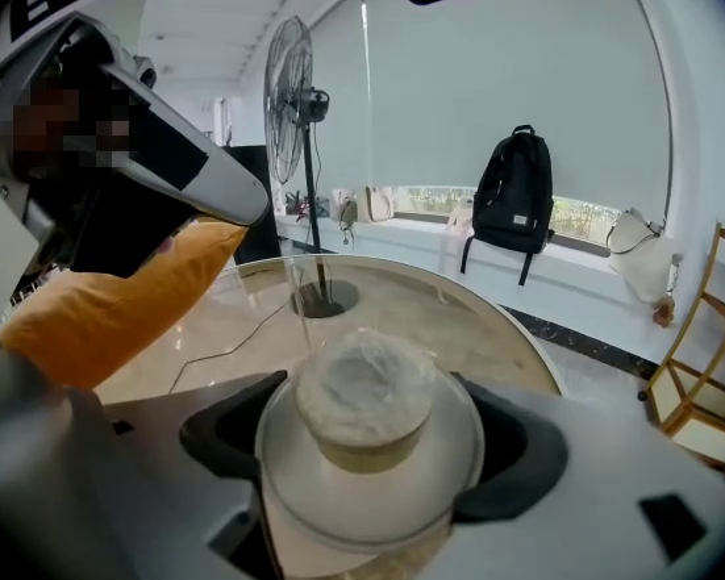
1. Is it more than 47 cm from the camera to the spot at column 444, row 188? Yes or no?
Yes
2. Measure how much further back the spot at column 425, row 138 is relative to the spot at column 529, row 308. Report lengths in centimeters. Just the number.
21
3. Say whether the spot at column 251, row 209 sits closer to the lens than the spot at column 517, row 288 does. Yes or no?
Yes
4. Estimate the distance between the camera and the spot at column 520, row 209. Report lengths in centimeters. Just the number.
58
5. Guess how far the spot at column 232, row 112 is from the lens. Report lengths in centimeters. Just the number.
257
